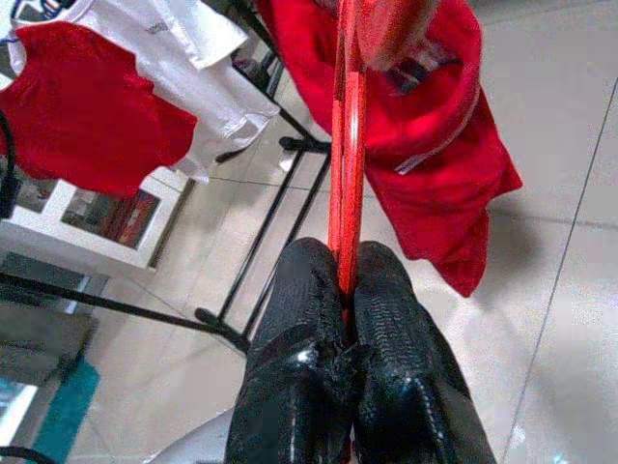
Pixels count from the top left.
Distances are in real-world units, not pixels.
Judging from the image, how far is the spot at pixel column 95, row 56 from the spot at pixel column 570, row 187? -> Approx. 94.2 cm.
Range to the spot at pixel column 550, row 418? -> Approx. 63.4 cm.
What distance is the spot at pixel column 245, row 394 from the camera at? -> Approx. 6.0 cm.
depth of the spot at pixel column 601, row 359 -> Approx. 62.3 cm.
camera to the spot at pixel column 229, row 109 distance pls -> Approx. 96.3 cm.
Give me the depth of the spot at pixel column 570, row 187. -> Approx. 74.8 cm.
